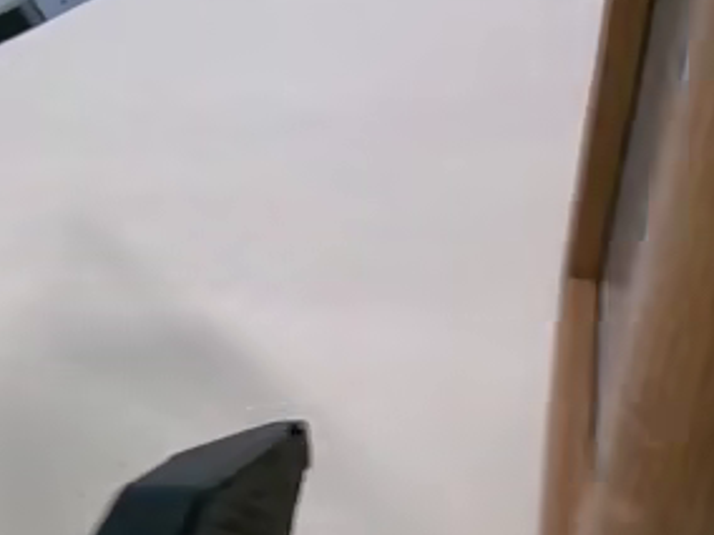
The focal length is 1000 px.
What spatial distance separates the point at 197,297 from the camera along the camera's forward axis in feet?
0.83

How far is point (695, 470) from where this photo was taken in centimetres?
5.4

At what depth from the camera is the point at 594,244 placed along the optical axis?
171 millimetres

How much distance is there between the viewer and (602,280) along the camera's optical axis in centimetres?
16.8

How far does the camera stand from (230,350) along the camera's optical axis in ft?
0.75

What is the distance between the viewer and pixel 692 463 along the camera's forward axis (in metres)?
0.05

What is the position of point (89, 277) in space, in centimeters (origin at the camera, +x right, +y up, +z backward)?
(-7.2, -0.3, -28.5)

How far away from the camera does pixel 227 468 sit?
3.21 inches

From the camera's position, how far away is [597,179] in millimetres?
168

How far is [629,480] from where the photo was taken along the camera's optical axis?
5.9 cm
